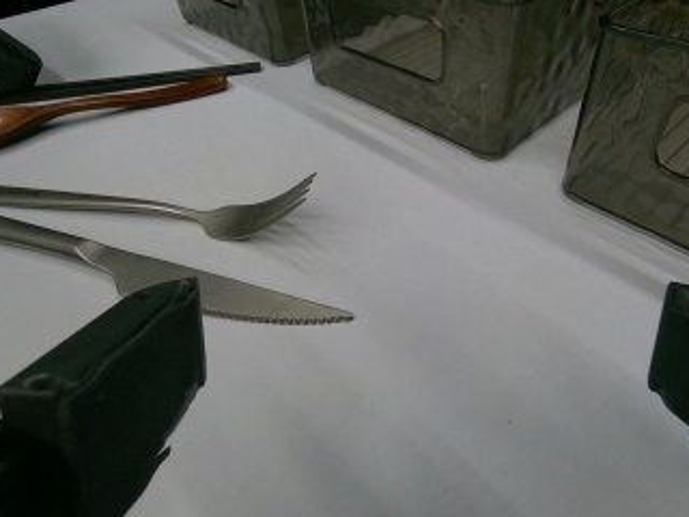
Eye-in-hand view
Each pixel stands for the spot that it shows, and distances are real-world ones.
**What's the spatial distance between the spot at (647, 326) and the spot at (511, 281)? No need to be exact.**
around 5 centimeters

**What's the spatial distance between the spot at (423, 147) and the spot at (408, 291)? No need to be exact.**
around 10 centimeters

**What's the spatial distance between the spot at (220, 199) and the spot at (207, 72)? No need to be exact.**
around 15 centimeters

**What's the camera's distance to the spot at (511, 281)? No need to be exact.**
around 18 centimeters

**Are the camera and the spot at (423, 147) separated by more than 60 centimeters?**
no

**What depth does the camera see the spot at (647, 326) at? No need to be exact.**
around 16 centimeters

